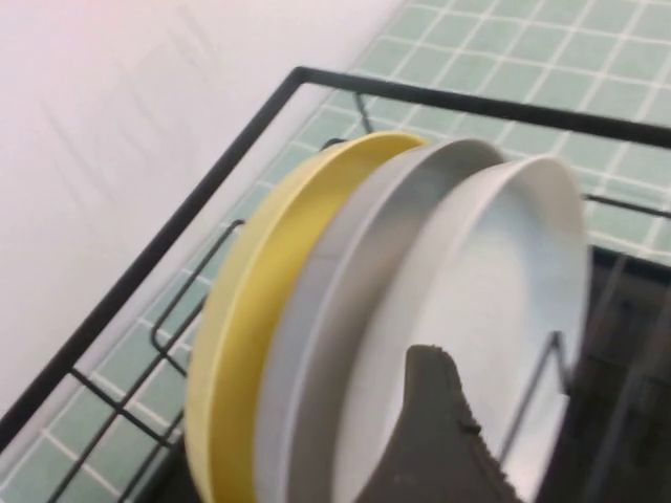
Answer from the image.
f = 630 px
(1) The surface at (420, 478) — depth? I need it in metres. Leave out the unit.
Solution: 0.070
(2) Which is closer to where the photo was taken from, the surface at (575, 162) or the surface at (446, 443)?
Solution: surface at (446, 443)
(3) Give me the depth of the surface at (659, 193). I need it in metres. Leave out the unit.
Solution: 0.396
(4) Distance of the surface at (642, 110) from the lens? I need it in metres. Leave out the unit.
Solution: 0.430
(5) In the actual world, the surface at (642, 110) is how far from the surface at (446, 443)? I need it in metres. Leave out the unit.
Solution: 0.420
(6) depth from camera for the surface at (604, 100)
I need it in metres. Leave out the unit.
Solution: 0.447
